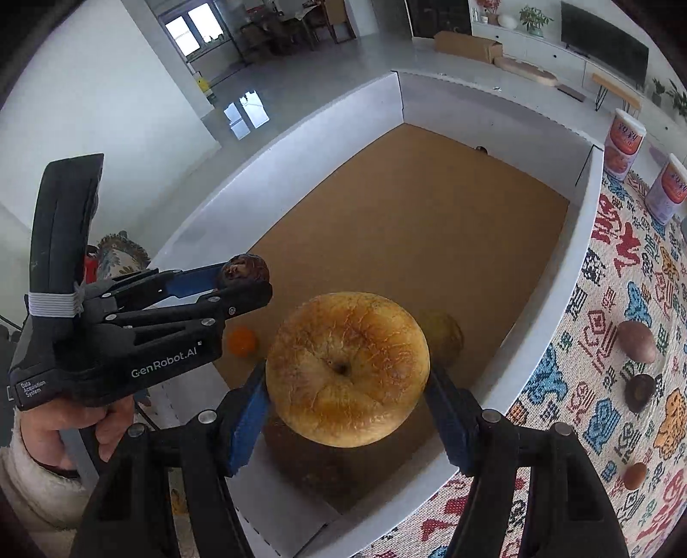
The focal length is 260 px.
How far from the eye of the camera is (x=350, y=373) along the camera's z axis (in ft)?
0.296

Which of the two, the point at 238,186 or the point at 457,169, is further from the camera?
the point at 457,169

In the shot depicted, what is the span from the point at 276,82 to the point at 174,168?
1.612 m

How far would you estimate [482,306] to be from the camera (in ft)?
0.739

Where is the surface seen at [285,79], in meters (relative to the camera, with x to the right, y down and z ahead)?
(-0.660, -2.319, 2.075)

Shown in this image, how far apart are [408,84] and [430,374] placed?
392 mm

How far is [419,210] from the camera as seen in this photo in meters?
0.285

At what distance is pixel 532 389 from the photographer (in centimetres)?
18.6

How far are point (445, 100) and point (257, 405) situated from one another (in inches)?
15.62

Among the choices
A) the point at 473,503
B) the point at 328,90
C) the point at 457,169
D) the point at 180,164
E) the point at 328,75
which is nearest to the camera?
the point at 473,503

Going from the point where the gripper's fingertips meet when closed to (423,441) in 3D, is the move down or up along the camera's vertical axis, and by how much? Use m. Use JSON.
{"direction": "down", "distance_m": 0.086}

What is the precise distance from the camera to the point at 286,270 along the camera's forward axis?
11.58 inches

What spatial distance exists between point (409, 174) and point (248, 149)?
1649 mm

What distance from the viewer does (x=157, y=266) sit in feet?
0.745

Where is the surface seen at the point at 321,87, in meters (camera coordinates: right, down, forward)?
(-0.216, -1.757, 1.725)

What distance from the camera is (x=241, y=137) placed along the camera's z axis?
5.362 feet

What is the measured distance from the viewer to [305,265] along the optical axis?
0.952 ft

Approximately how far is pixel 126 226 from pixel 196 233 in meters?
1.896

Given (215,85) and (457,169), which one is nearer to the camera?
(457,169)

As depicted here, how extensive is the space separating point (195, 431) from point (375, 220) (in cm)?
27.4

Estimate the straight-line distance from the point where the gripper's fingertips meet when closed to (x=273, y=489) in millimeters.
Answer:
137

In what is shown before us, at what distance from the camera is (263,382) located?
9.6 cm

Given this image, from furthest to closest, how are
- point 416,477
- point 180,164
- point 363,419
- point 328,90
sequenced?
point 328,90 → point 180,164 → point 416,477 → point 363,419

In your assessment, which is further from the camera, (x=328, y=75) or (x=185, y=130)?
(x=328, y=75)

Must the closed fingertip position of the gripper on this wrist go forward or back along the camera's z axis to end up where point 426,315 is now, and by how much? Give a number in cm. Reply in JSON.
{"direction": "forward", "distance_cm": 6.9}

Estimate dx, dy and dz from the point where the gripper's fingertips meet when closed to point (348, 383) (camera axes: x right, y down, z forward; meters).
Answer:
(-0.001, -0.006, -0.041)

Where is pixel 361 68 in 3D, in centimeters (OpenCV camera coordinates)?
(13.3, -211.2, 177.8)
